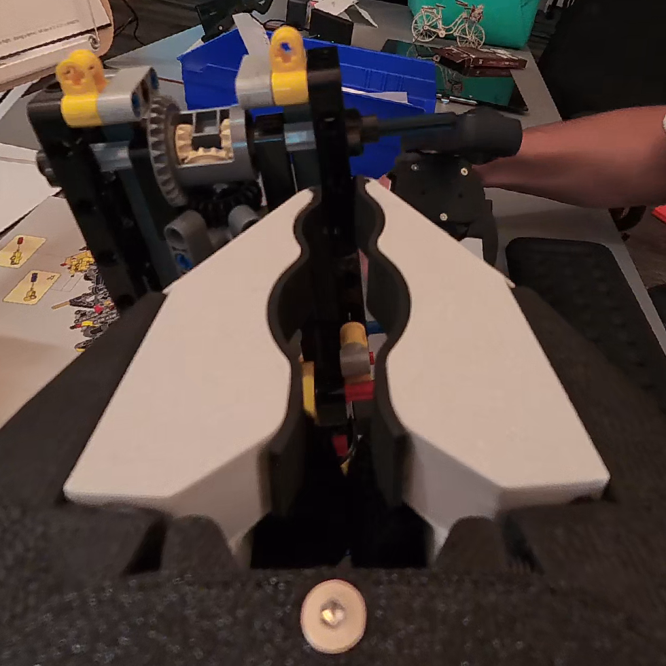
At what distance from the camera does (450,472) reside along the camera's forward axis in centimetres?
7.1

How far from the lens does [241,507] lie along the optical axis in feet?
0.24

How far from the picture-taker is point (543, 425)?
74mm

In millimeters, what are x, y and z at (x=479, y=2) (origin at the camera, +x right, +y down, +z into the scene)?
(376, -841, 1240)

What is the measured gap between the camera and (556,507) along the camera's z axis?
67 millimetres

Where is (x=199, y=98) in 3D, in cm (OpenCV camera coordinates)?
(-15.0, -27.2, 59.0)

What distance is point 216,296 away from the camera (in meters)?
0.09

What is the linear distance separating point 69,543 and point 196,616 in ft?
0.06

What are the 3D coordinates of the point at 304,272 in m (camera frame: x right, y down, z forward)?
(-0.005, -0.013, 0.102)

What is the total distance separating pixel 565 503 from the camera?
0.07m

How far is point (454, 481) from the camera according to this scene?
0.07 metres

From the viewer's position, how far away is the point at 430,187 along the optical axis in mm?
391

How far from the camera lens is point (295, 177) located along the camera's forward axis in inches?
5.26
